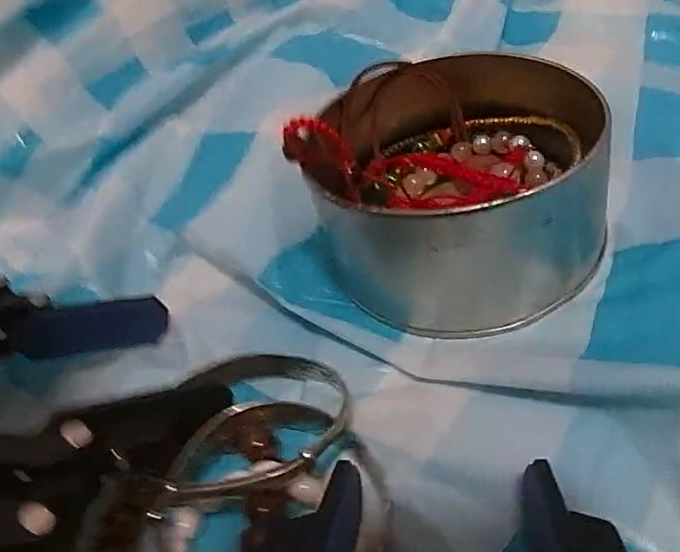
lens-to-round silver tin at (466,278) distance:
14.0 cm
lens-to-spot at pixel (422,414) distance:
13.9 cm
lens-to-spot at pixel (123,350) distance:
19.1 cm
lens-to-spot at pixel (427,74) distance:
19.1 cm
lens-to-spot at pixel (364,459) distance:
13.5 cm
